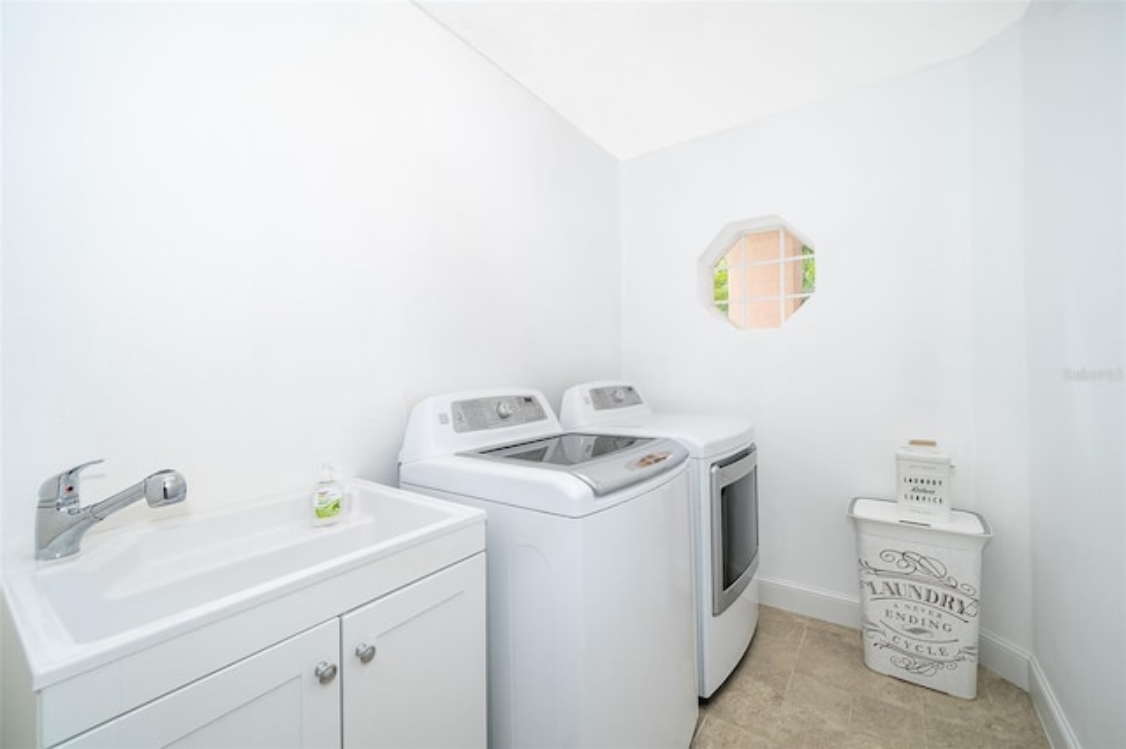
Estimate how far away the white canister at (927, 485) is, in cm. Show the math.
Edge pixels: (925, 439), (925, 521)
Physical size ≈ 33.2 cm
Apparent size = 521 − 439 = 82 px
Focal length ≈ 450 px
Depth = focal length × physical size ÷ apparent size = 450 × 33.2 ÷ 82 = 182.2 cm
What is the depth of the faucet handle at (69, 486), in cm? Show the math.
Edge pixels: (39, 489), (104, 461)
Physical size ≈ 13.6 cm
Apparent size = √((104 − 39)² + (489 − 461)²) = 71 px
Depth = focal length × physical size ÷ apparent size = 450 × 13.6 ÷ 71 = 86.2 cm
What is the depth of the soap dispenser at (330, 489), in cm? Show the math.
Edge pixels: (327, 461), (326, 525)
Physical size ≈ 17.4 cm
Apparent size = √((327 − 326)² + (525 − 461)²) = 64 px
Depth = focal length × physical size ÷ apparent size = 450 × 17.4 ÷ 64 = 122.3 cm
